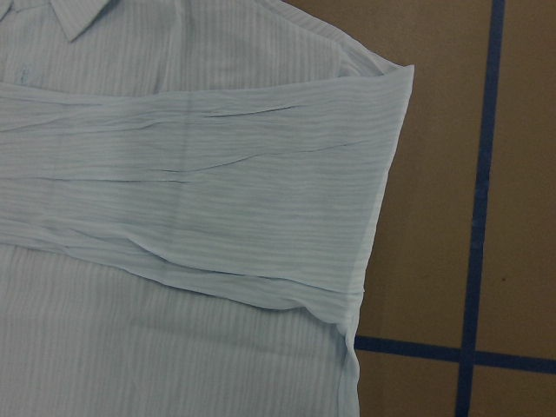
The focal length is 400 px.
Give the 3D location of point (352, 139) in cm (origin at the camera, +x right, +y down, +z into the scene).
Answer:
(5.3, -4.9, 29.2)

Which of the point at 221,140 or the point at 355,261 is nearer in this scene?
the point at 355,261

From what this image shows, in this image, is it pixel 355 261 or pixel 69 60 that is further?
pixel 69 60

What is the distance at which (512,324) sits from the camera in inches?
11.17

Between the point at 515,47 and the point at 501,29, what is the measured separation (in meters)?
0.02

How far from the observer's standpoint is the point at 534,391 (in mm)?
278

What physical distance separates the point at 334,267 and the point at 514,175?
0.15 metres

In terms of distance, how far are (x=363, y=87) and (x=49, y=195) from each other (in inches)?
9.62

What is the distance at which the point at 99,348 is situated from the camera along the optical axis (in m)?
0.28

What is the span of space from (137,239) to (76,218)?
48mm

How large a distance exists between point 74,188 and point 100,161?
1.09 inches

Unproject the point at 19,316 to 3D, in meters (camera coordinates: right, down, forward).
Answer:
(-0.185, 0.078, 0.285)

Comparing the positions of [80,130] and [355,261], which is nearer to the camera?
[355,261]

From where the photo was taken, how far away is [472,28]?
1.012 feet

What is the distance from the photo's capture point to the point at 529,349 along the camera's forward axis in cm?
28.2

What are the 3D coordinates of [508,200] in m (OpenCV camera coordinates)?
(0.168, -0.005, 0.294)

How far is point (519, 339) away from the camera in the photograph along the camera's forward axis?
0.927 feet

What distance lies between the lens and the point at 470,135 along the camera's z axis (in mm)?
299

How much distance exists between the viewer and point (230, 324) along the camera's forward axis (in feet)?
0.93

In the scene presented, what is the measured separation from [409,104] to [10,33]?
0.31m

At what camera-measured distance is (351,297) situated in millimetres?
270
